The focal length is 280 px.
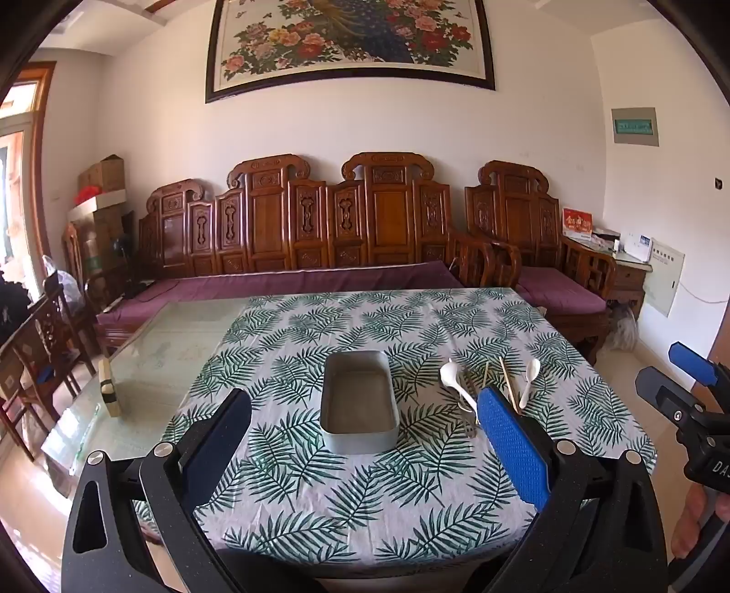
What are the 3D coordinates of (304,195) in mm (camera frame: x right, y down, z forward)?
(-343, -656, 1475)

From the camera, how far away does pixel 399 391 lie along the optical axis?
53.2 cm

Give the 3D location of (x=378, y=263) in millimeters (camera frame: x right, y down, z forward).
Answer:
(75, -262, 1563)

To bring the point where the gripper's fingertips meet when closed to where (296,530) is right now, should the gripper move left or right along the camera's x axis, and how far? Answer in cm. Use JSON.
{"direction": "left", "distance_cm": 8.9}

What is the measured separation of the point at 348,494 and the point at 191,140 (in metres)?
2.014

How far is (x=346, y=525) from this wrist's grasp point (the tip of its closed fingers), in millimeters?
297

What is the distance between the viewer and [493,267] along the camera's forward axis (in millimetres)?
1001

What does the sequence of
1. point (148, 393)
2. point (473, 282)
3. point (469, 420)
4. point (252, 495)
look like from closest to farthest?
point (252, 495) < point (469, 420) < point (148, 393) < point (473, 282)

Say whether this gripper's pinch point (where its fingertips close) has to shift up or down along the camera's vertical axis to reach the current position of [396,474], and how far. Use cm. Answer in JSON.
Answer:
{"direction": "down", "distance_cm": 20.8}

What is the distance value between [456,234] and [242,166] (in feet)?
4.256

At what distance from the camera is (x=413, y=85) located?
123.5 centimetres

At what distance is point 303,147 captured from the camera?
1.405 metres

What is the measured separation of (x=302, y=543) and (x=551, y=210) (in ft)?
6.586

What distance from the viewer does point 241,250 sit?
1.540m

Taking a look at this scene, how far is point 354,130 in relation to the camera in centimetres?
136.8

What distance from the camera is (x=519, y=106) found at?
124.0 centimetres

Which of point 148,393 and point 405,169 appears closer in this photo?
point 148,393

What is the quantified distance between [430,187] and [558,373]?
1259 mm

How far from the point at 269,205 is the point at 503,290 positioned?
130.9 centimetres

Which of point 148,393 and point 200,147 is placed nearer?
point 148,393

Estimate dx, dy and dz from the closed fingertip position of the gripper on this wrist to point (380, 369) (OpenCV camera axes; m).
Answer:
(0.033, 0.086, 0.437)

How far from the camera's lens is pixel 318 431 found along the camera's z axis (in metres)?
0.444

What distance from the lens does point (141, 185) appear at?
1404 mm

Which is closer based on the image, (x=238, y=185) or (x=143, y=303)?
(x=143, y=303)

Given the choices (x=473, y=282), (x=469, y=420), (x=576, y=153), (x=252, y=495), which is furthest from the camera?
(x=576, y=153)

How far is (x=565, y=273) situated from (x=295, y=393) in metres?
1.728

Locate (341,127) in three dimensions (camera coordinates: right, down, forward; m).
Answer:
(-0.135, -1.049, 1.359)
